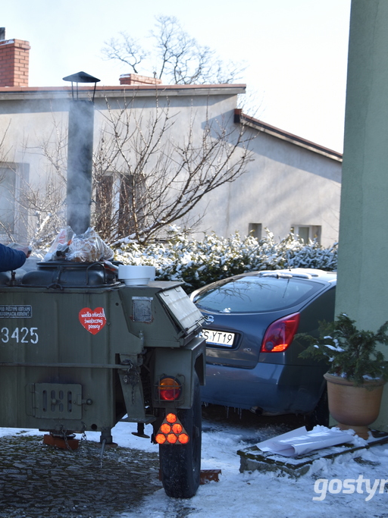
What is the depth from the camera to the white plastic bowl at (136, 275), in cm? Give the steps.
Opposite edges: (117, 275), (155, 276)
Physical span across the view ≈ 23.8 cm
Span in pixels = √((155 − 117)² + (276 − 275)²) = 38 px
Focal length ≈ 680 px
Depth = focal length × physical span / span in pixels = 680 × 23.8 / 38 = 425.9 cm
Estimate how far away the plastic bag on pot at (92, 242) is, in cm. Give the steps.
Opposite edges: (65, 253), (114, 253)
Physical span across the view ≈ 33.0 cm
Span in pixels = 114 − 65 = 49 px
Depth = focal length × physical span / span in pixels = 680 × 33.0 / 49 = 458.0 cm
